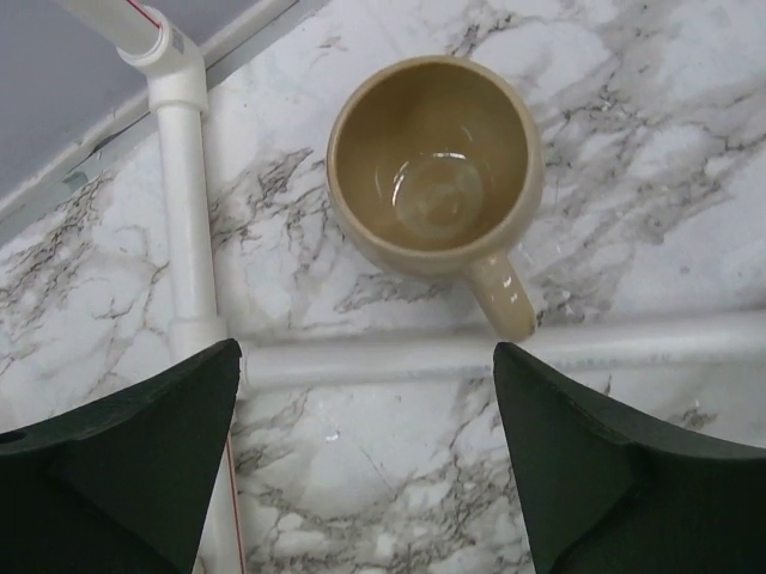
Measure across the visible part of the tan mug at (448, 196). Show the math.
Actual size ≈ 8.8 cm
Opposite edges: (329, 191), (539, 201)
Size in pixels = √((539 - 329)² + (201 - 191)²) = 210 px
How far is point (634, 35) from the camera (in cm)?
26.2
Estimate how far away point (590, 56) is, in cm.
26.6
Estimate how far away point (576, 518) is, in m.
0.086
